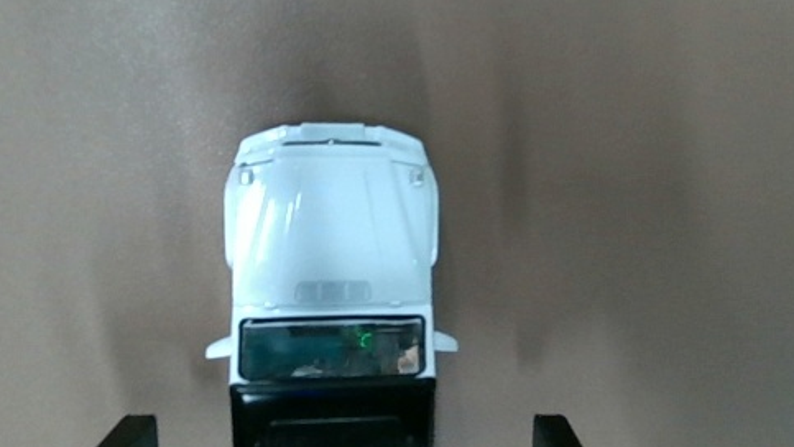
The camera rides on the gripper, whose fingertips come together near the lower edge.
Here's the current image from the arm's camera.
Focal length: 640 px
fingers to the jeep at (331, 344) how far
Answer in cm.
4.2 centimetres
